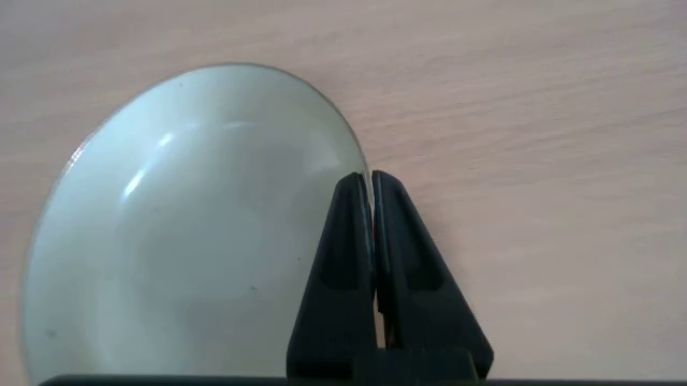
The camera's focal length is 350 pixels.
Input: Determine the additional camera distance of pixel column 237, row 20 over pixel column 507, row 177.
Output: 0.071m
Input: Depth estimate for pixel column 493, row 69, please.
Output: 0.185m
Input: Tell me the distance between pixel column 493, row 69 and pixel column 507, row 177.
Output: 0.062m
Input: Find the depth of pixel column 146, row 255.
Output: 0.177m
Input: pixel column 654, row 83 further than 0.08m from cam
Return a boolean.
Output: true
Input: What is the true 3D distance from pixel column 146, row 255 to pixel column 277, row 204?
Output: 0.072m
